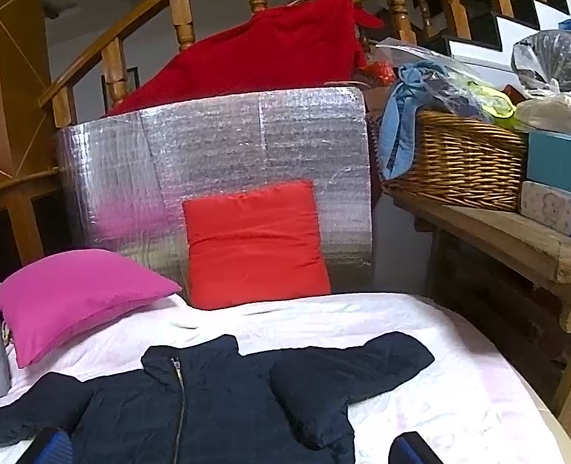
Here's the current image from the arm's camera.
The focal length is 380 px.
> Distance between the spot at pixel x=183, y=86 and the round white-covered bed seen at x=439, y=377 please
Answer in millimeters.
Straight line: 1068 millimeters.
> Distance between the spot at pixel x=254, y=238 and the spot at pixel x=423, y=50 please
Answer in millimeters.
Straight line: 704 millimeters.
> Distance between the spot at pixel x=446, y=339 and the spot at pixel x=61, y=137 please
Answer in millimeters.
Straight line: 1262 millimeters.
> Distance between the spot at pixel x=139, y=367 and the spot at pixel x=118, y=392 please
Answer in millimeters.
Straight line: 135 millimeters.
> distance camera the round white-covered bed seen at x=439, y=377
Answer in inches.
About 24.6 inches from the camera.
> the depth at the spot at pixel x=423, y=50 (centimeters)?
That's 78.2 centimeters.
